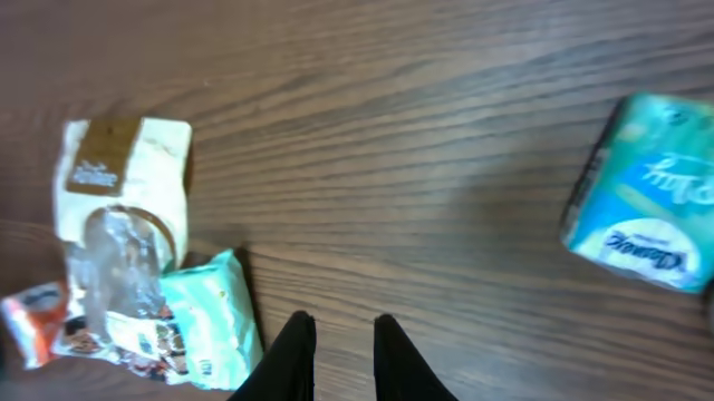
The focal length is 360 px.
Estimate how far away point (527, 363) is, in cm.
20.5
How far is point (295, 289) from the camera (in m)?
0.264
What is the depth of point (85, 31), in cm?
31.1
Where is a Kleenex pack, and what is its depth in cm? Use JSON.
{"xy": [638, 222], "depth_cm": 14.9}
